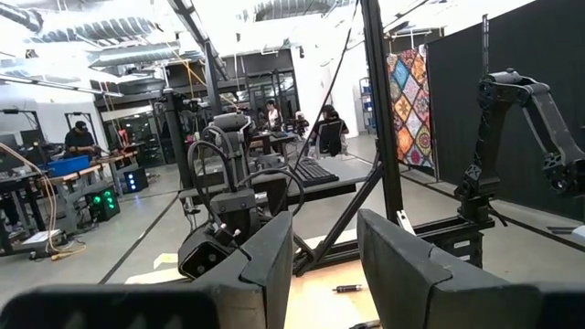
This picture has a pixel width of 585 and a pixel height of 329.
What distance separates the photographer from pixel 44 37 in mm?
3784

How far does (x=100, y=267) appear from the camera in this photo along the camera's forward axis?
2873 mm

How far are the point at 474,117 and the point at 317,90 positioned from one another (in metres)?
2.95

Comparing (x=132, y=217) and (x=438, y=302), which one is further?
(x=132, y=217)

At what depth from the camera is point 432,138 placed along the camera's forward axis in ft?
11.56

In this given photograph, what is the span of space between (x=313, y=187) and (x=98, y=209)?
13.771 ft

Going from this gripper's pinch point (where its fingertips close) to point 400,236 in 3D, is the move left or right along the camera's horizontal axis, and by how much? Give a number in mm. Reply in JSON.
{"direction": "right", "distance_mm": 19}

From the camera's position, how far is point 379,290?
84 mm

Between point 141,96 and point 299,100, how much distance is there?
2834 millimetres

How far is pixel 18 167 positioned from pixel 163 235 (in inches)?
76.26

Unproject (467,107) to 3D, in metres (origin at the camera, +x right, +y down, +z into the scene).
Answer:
(1.768, -0.616, 3.010)

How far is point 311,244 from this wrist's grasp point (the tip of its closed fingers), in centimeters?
77.2

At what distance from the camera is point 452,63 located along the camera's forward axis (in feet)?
10.15

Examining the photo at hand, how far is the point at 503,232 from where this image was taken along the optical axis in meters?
2.33

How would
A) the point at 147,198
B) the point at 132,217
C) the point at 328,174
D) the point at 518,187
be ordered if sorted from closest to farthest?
1. the point at 328,174
2. the point at 518,187
3. the point at 132,217
4. the point at 147,198

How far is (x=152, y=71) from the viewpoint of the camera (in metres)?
5.26

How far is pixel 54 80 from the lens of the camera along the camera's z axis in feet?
15.39

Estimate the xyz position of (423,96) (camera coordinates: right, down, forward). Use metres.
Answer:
(1.524, -0.842, 3.490)

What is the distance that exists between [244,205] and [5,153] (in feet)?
14.69

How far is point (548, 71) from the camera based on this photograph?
2.25 m

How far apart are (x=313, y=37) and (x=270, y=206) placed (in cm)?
475.5

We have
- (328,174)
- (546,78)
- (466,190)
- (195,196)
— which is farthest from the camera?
(546,78)

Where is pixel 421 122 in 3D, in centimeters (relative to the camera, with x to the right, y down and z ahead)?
(154.9, -54.5, 360.1)

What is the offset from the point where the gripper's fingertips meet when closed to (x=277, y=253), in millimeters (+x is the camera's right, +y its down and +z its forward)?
(-14, 2, -38)

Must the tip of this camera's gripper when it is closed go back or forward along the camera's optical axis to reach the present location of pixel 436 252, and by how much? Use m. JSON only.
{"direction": "back", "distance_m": 0.039}

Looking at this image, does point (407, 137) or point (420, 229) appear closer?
point (420, 229)
